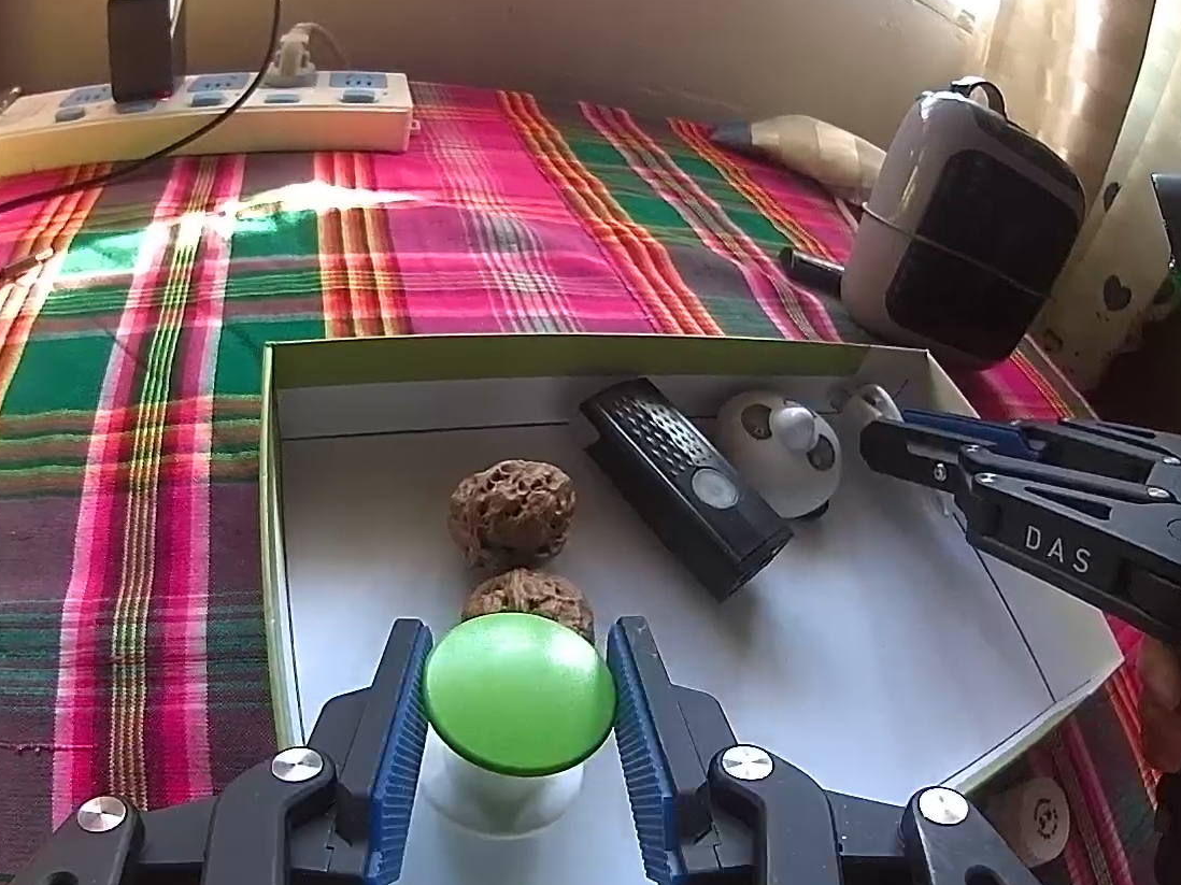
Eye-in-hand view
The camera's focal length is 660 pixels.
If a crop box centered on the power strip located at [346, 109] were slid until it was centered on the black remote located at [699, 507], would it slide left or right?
right
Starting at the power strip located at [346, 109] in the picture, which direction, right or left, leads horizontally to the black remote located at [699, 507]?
right
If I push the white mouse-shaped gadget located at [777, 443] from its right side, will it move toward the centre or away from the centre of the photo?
toward the centre
